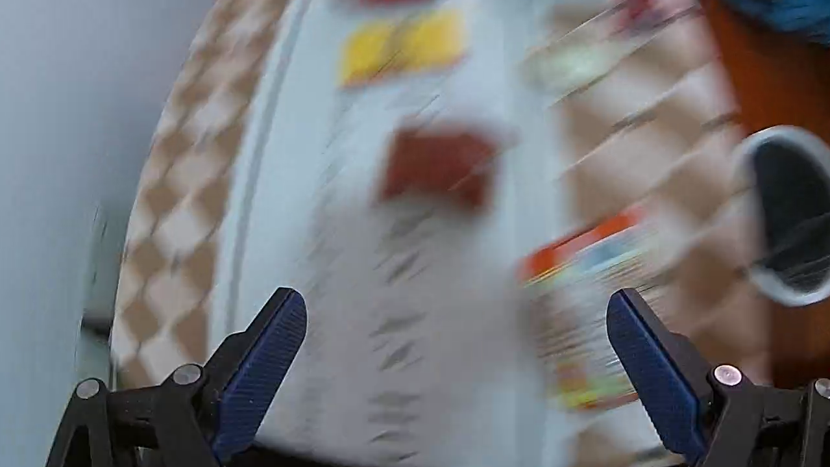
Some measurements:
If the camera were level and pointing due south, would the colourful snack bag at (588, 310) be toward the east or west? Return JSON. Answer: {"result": "west"}
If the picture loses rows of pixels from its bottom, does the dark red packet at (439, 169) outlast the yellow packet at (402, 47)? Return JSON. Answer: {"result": "no"}
